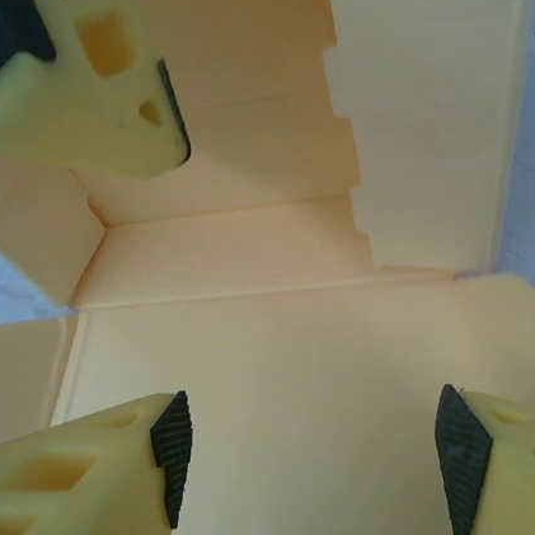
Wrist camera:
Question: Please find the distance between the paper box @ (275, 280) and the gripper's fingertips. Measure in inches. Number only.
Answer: 3.6

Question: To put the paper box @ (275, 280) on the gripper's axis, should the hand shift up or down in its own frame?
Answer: down

